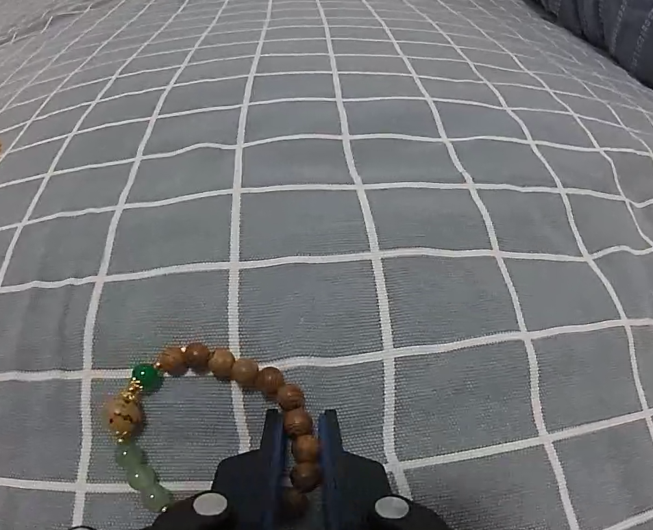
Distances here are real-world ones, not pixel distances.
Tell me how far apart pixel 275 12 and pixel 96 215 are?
0.974 feet

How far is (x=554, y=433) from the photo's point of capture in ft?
0.361

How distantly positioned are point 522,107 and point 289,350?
0.207 meters

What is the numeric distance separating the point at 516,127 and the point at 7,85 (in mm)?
397

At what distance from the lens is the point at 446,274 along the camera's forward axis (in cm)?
14.5

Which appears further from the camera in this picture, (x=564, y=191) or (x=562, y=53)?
(x=562, y=53)

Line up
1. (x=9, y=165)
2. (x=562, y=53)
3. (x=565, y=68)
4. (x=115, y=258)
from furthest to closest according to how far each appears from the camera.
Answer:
(x=562, y=53) → (x=565, y=68) → (x=9, y=165) → (x=115, y=258)

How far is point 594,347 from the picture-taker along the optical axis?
129 mm

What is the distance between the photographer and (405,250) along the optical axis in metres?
0.151

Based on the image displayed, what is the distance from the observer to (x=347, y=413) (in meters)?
0.113

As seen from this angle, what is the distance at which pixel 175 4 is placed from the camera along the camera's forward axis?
39.5cm

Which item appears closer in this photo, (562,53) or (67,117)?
(67,117)

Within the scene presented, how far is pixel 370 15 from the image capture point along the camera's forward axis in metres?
0.347

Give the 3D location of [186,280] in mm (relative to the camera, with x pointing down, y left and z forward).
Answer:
(5, 47, 138)

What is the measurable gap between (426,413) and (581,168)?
0.165 meters

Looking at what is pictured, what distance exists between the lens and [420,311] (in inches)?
5.32

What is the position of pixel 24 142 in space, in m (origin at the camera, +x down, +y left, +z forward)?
(-0.080, 0.177, 0.198)

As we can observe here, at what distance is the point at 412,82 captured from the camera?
23.8 centimetres

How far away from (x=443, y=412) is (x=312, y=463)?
41 millimetres

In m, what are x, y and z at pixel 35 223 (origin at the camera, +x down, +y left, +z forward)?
(-0.022, 0.126, 0.153)

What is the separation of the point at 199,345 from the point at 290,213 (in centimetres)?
6.3

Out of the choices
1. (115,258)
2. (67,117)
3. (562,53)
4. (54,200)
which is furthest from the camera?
(562,53)

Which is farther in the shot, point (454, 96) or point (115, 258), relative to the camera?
point (454, 96)
